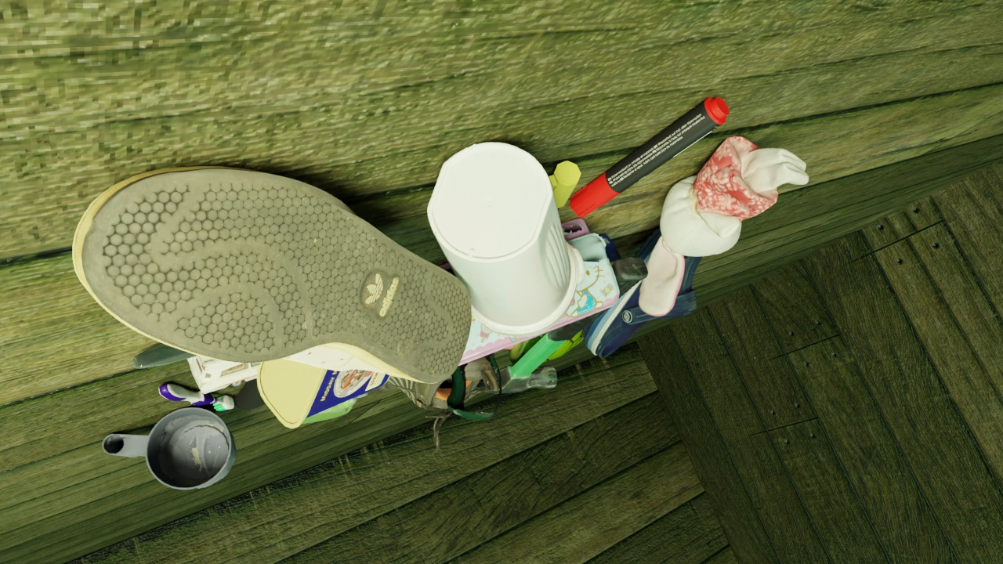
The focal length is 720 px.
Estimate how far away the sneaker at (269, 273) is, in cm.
39.1
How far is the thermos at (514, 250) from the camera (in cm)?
50.4
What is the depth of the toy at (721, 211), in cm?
67.3
